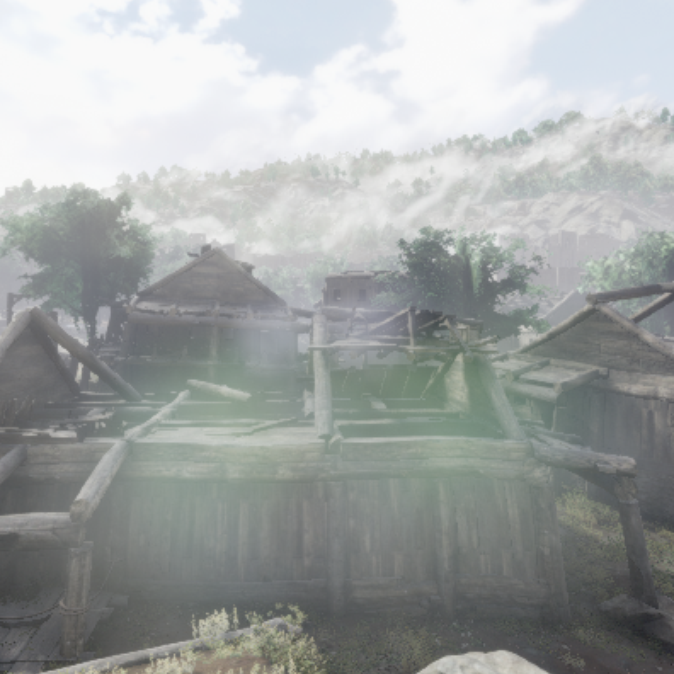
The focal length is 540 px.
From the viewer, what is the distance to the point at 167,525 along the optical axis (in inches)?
486

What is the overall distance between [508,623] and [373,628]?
290 centimetres

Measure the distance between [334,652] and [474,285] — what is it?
24.3 metres

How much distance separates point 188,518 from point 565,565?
390 inches

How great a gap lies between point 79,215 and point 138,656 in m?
38.4

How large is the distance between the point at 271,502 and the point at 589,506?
40.1ft

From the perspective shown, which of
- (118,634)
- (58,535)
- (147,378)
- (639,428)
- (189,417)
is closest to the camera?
(58,535)

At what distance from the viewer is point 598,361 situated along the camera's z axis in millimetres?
21703

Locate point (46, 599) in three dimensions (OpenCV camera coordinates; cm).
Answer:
(-603, 537, 1167)

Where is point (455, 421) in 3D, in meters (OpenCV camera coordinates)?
(3.17, 2.19, 15.34)

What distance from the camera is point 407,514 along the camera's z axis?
1287 cm

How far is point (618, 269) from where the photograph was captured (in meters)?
41.6

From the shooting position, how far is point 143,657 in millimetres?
5985

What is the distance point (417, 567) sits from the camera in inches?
508

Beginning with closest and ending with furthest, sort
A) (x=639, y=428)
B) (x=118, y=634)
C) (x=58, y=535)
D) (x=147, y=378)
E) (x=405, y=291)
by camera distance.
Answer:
(x=58, y=535)
(x=118, y=634)
(x=639, y=428)
(x=147, y=378)
(x=405, y=291)

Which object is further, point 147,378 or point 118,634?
point 147,378

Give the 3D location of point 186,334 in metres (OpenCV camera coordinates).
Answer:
(-8.61, -0.25, 30.73)

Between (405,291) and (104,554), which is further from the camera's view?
(405,291)

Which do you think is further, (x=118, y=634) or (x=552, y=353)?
(x=552, y=353)

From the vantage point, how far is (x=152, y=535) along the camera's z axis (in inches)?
487

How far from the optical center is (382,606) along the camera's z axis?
42.0 ft

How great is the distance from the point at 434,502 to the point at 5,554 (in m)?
9.39

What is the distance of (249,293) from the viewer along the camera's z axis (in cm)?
3170
